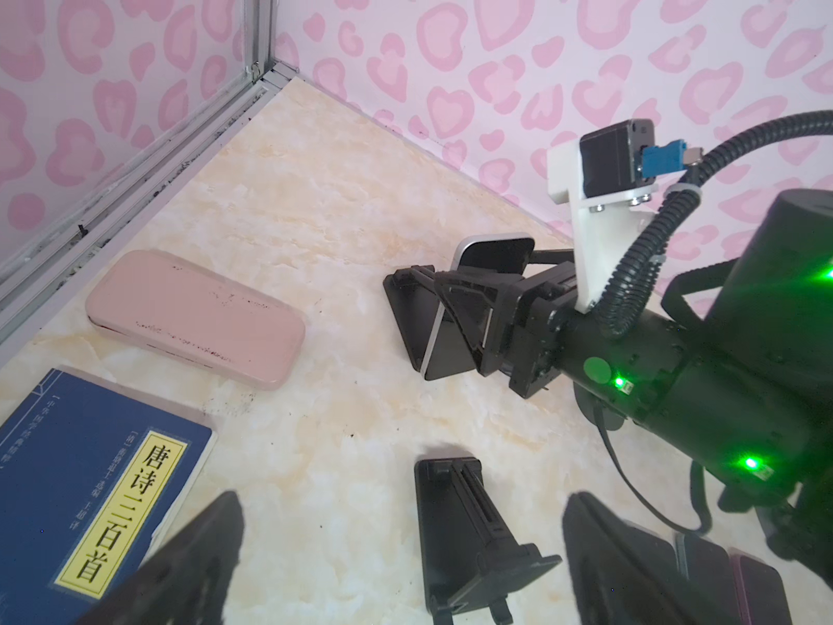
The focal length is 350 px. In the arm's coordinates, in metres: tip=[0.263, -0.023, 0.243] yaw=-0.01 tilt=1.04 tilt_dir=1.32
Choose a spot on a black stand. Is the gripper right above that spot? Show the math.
Black stand: at (449, 489)
Where the gripper would land: (291, 526)
Error right in the image ~ 0.139 m
Error up in the image ~ 0.027 m
Image right, in the arm's axes = (cos(yaw), sin(yaw)) = (cos(-0.01), sin(-0.01)) = (1.000, -0.010)
Image up, in the arm's axes = (-sin(yaw), cos(yaw)) = (0.010, 1.000)
Move = error right * image right + error up * image up = 0.139 * (1.000, -0.010) + 0.027 * (0.010, 1.000) = (0.139, 0.026) m
Goal = tip + move = (0.263, -0.023) + (0.139, 0.026) = (0.402, 0.003) m
Distance to move = sqrt(0.139**2 + 0.026**2) = 0.141 m
Lined up (within 0.02 m)? 0.141 >= 0.02, so no
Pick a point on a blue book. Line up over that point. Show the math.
Blue book: at (49, 519)
Where the gripper would land: (291, 526)
Error right in the image ~ -0.154 m
Error up in the image ~ 0.004 m
Image right, in the arm's axes = (cos(yaw), sin(yaw)) = (cos(-0.01), sin(-0.01)) = (1.000, -0.010)
Image up, in the arm's axes = (-sin(yaw), cos(yaw)) = (0.010, 1.000)
Move = error right * image right + error up * image up = -0.154 * (1.000, -0.010) + 0.004 * (0.010, 1.000) = (-0.154, 0.006) m
Goal = tip + move = (0.263, -0.023) + (-0.154, 0.006) = (0.109, -0.017) m
Distance to move = sqrt((-0.154)**2 + 0.006**2) = 0.154 m
Lined up to begin with (within 0.02 m)? 0.154 >= 0.02, so no
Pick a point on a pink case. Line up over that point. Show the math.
Pink case: at (161, 304)
Where the gripper would land: (291, 526)
Error right in the image ~ -0.130 m
Error up in the image ~ 0.150 m
Image right, in the arm's axes = (cos(yaw), sin(yaw)) = (cos(-0.01), sin(-0.01)) = (1.000, -0.010)
Image up, in the arm's axes = (-sin(yaw), cos(yaw)) = (0.010, 1.000)
Move = error right * image right + error up * image up = -0.130 * (1.000, -0.010) + 0.150 * (0.010, 1.000) = (-0.129, 0.151) m
Goal = tip + move = (0.263, -0.023) + (-0.129, 0.151) = (0.134, 0.128) m
Distance to move = sqrt((-0.129)**2 + 0.151**2) = 0.199 m
Lined up to begin with (within 0.02 m)? 0.199 >= 0.02, so no
